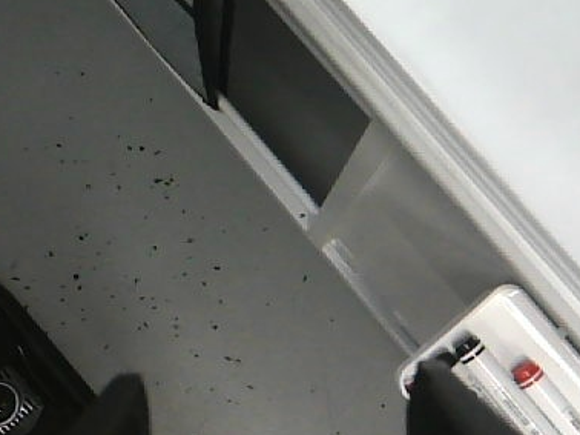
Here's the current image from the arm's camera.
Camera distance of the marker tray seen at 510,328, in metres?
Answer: 0.406 m
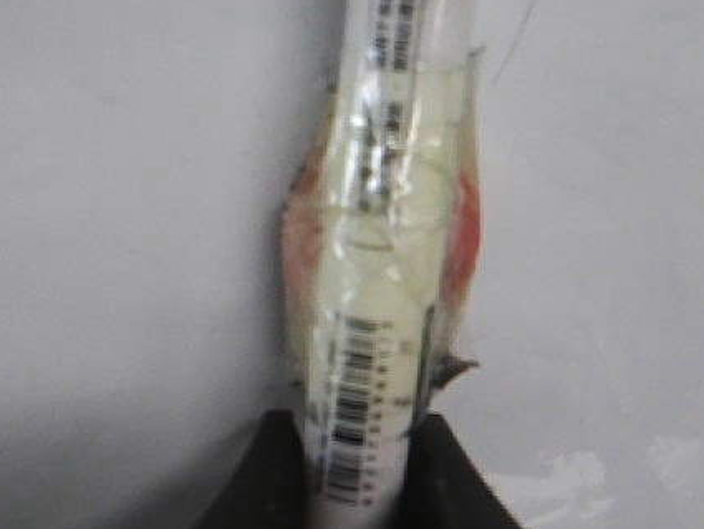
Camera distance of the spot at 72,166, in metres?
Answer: 0.109 m
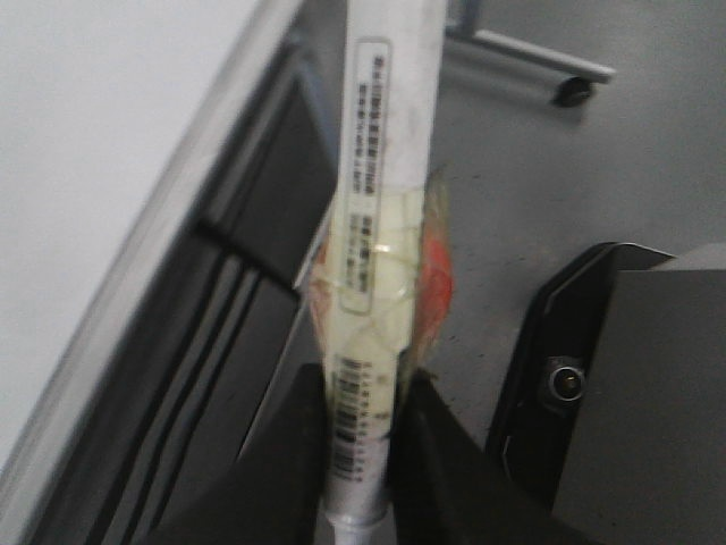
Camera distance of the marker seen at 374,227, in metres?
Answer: 0.089 m
